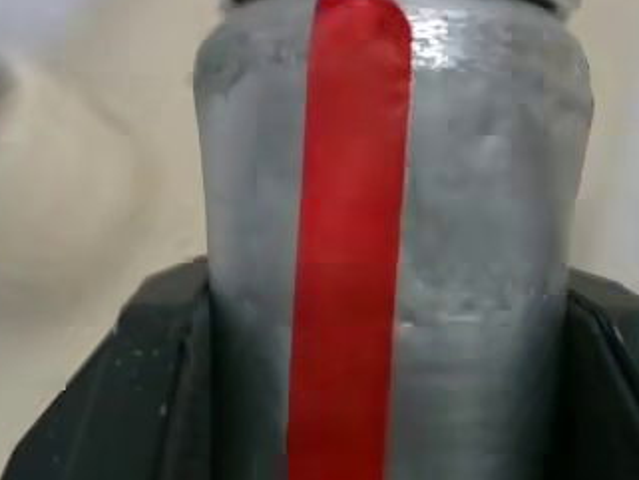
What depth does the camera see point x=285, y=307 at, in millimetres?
I'd estimate 72 mm.

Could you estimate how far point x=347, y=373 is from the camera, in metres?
Looks like 0.070 m.

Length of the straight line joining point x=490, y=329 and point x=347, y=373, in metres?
About 0.014 m apart.

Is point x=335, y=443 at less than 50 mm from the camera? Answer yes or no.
no

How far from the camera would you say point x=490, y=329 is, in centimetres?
7.1 cm from the camera.

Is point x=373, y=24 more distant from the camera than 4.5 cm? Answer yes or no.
yes

